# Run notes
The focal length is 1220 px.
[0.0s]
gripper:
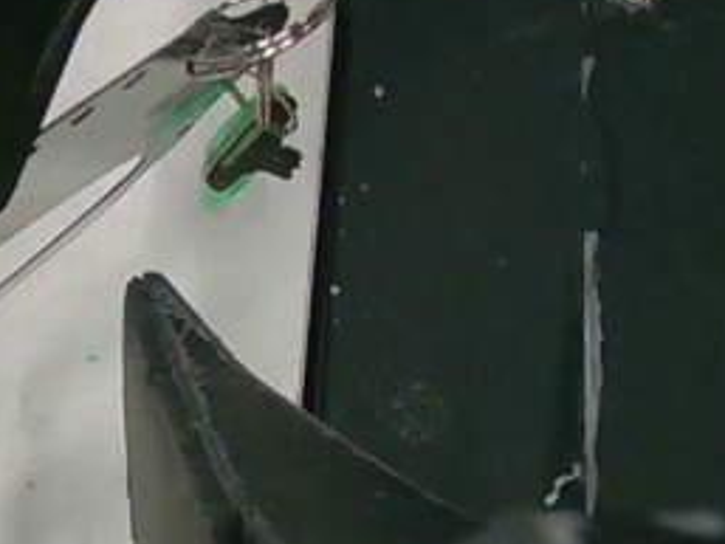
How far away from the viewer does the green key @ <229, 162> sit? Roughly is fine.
13 inches.
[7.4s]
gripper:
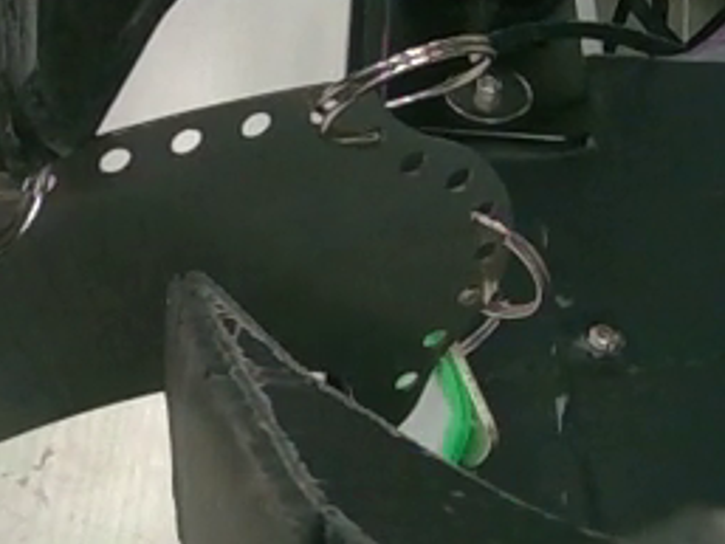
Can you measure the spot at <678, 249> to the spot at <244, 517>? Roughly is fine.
Somewhere around 14 inches.
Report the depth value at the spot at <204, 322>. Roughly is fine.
About 5 inches from the camera.
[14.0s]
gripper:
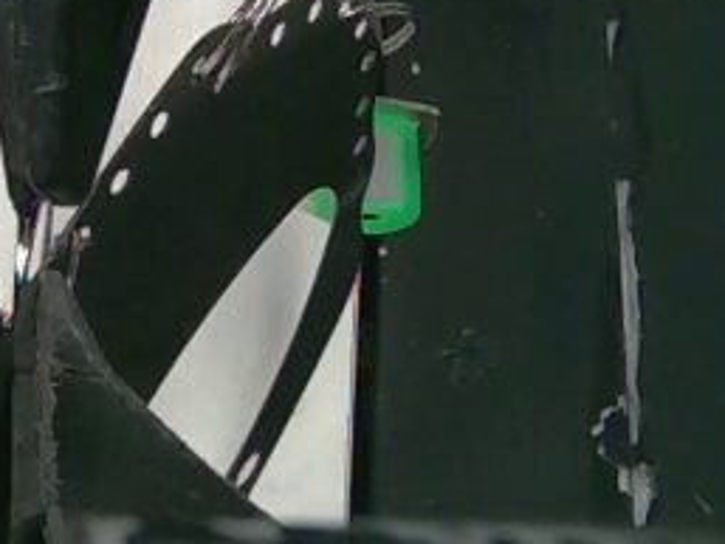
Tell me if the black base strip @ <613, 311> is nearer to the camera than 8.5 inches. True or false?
false
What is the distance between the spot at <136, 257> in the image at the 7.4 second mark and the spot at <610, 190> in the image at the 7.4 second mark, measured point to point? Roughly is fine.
That's roughly 12 inches.
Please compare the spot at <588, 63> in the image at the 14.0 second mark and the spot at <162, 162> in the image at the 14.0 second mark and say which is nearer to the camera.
The spot at <162, 162> in the image at the 14.0 second mark is the nearer one.
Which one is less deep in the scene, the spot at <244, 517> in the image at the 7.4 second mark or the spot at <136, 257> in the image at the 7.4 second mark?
The closer one is the spot at <244, 517> in the image at the 7.4 second mark.
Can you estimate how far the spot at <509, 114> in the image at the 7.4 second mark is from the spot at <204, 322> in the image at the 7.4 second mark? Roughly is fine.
13 inches
